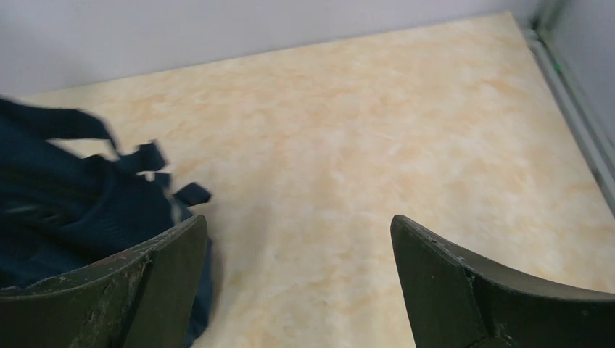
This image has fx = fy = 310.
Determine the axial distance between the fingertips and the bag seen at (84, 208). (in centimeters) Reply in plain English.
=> 3.9 centimeters along the approach axis.
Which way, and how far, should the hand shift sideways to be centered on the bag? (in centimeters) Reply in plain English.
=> It's 14.8 centimeters left.
